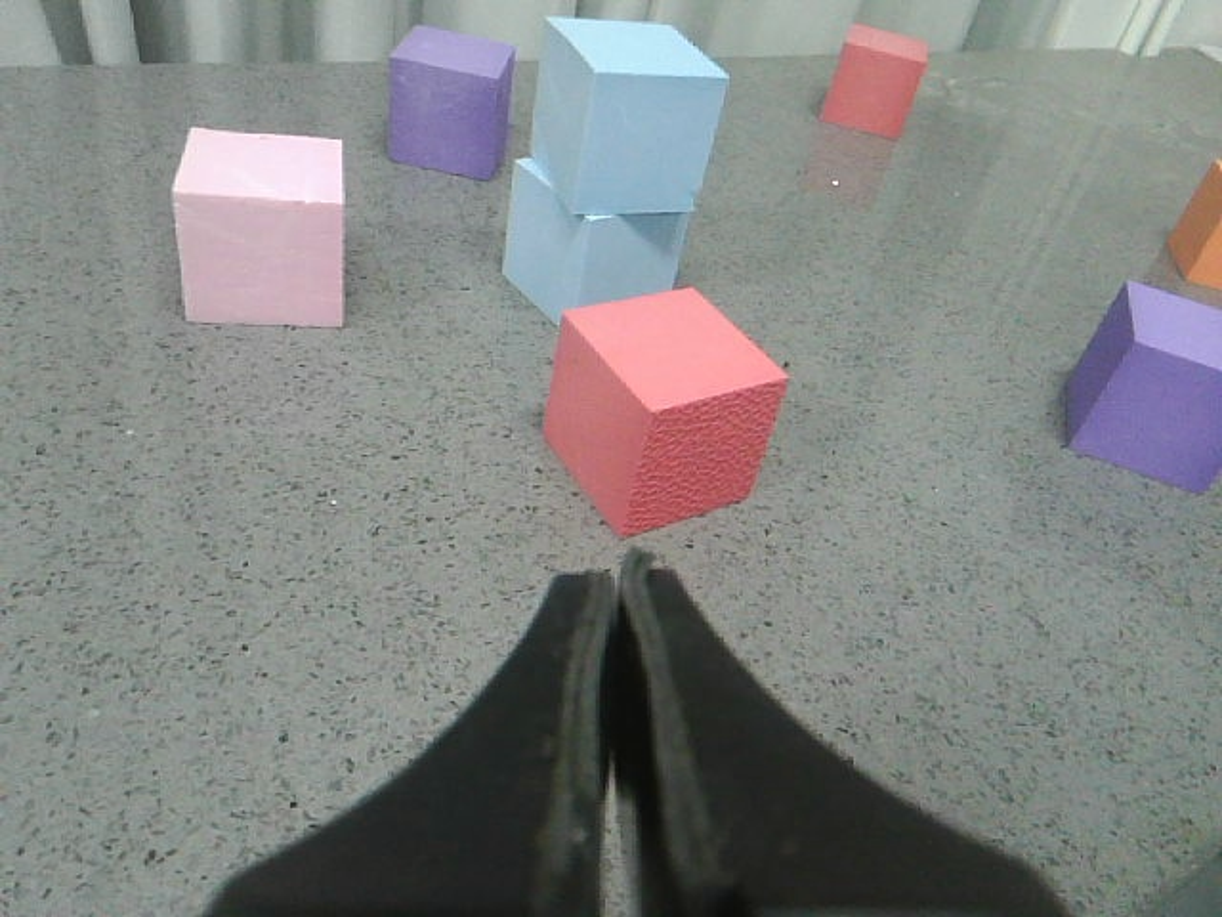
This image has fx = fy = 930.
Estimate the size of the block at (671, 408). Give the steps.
Real size: about 9.4 cm
Edge pixels: (544, 432), (782, 388)
Apparent size = sqrt((782 - 544)^2 + (432 - 388)^2) = 242 px
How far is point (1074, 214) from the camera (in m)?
0.66
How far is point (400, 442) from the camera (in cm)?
35.6
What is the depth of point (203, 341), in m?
0.38
